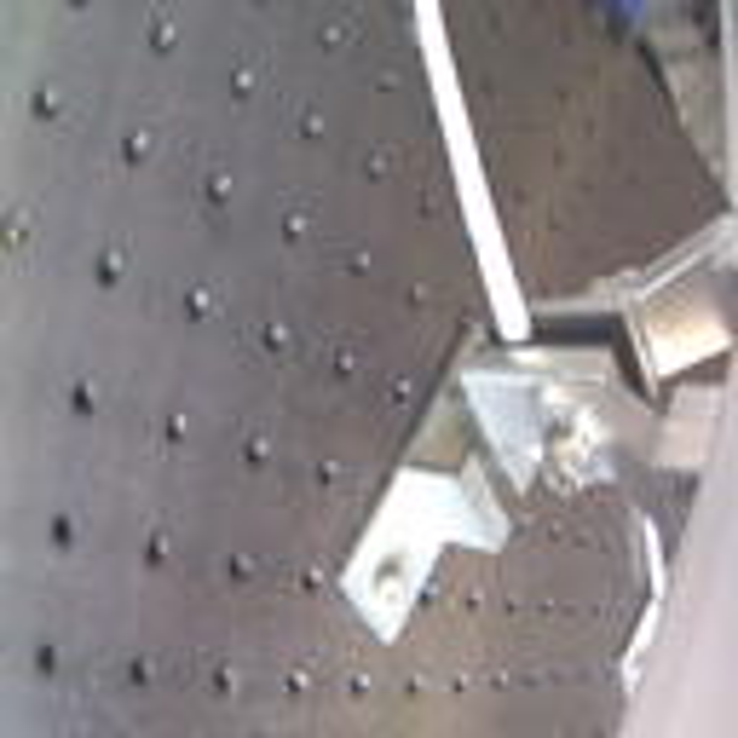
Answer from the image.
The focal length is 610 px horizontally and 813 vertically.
**If I'm looking through this camera, how far away is the point at [239, 677]?**
6.4 inches

**How far is the point at [158, 469] from me, looking through this camera?**
5.8 inches

**Looking at this photo, is the point at [544, 170] or the point at [89, 296] farther from where the picture was taken?**
the point at [544, 170]

**Which one is less deep in the scene, the point at [458, 544] or the point at [700, 106]?**
the point at [458, 544]

**Work out how far the point at [544, 170] is from the point at [458, 544].**
5.0 inches

**Tell me the distance between the camera and the point at [348, 37].**
7.4 inches

